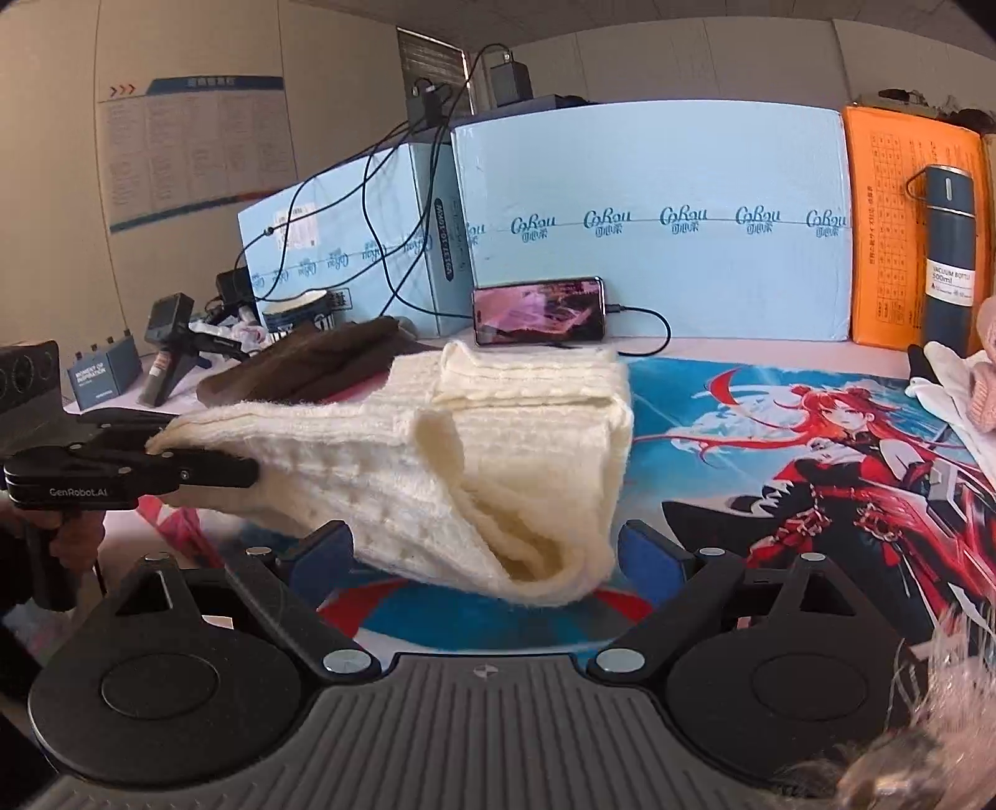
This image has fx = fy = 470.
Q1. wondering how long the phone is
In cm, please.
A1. 16.6cm.

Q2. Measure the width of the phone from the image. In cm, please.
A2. 7.6cm.

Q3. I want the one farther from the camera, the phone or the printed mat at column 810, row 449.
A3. The phone.

